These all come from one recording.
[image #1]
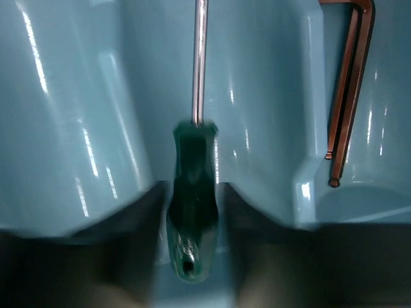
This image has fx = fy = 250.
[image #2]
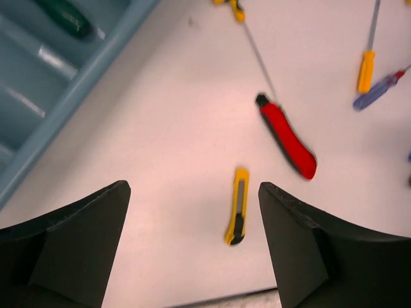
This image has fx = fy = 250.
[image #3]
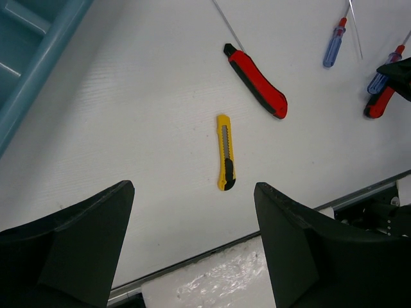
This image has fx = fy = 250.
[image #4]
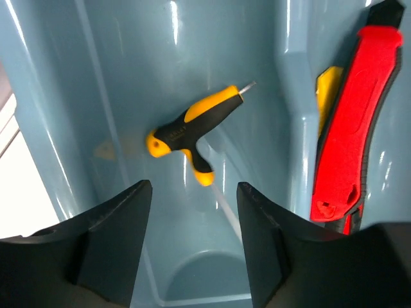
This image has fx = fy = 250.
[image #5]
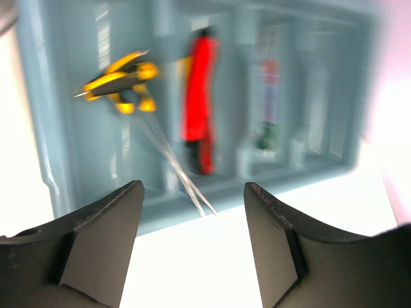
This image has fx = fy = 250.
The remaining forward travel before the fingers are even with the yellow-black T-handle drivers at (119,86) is 161 millimeters.
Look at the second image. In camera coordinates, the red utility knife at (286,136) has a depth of 384 millimeters.
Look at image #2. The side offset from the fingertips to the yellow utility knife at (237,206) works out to 59 millimeters right.
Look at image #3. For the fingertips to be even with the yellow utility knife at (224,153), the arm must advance 192 millimeters.
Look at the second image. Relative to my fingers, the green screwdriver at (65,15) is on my left.
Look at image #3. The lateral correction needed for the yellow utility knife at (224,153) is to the right.
